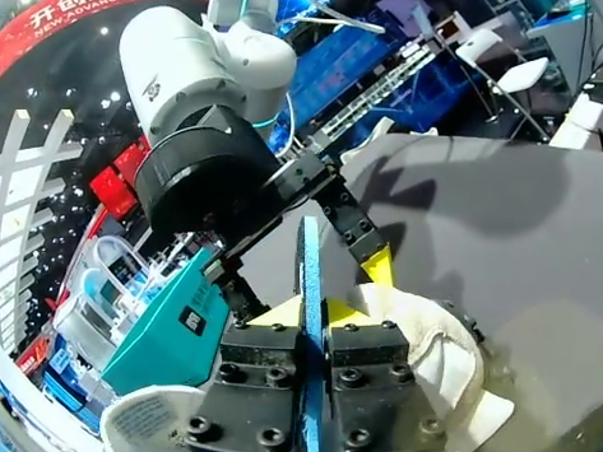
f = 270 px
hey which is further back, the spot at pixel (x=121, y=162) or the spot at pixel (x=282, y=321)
The spot at pixel (x=121, y=162).
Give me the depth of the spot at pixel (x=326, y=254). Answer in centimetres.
47.1 cm.
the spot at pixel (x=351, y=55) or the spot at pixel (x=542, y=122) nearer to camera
The spot at pixel (x=542, y=122).
